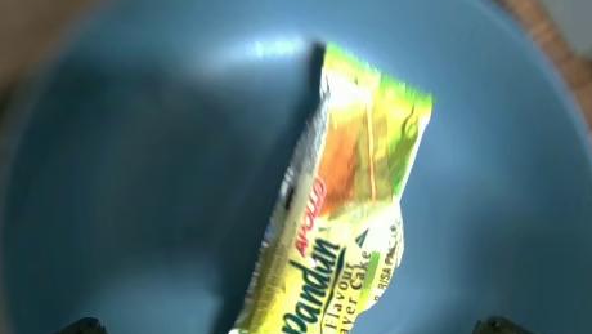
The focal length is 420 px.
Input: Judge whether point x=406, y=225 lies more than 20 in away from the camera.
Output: no
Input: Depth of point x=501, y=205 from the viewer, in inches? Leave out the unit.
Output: 6.6
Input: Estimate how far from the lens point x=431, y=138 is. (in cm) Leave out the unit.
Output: 18.2
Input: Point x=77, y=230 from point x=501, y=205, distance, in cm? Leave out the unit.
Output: 16.0
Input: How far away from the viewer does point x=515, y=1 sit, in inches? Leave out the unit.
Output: 9.1
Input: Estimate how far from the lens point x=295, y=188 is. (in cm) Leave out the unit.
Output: 16.2
